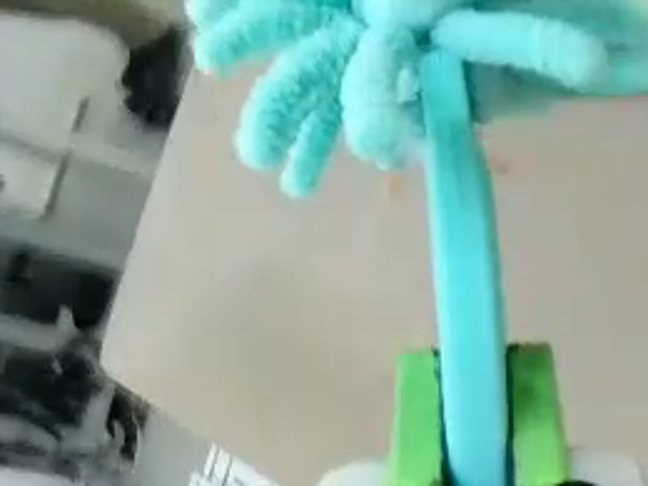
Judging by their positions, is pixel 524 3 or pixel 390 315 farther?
pixel 390 315

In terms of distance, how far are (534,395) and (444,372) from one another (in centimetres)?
1.4

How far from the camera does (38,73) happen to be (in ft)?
10.48

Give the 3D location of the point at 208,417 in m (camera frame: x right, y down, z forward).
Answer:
(-0.113, 0.170, 0.869)

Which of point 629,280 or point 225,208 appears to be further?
point 225,208

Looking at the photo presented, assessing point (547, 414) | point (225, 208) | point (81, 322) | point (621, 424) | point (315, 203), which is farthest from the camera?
point (81, 322)

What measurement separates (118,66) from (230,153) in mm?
2000

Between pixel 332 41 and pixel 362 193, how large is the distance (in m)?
0.64

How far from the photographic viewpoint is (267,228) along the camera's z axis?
2.876ft

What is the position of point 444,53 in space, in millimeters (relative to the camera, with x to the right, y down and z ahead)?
(19, -30, 139)

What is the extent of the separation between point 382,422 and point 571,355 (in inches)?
6.97

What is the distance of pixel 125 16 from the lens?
2510 mm

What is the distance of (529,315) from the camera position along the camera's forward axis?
0.64m

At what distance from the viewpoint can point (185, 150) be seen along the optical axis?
40.02 inches

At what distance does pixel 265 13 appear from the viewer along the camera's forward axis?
0.499ft

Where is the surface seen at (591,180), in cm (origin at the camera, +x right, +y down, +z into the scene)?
(18.9, -4.2, 62.0)

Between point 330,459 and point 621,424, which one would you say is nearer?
point 621,424

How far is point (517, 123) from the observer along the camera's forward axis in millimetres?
683

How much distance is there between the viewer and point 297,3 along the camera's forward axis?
5.94 inches

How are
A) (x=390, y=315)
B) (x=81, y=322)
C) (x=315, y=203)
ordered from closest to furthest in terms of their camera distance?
(x=390, y=315) → (x=315, y=203) → (x=81, y=322)

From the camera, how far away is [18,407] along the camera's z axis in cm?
231.0

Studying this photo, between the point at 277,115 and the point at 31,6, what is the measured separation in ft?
7.99

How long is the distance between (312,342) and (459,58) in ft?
2.17
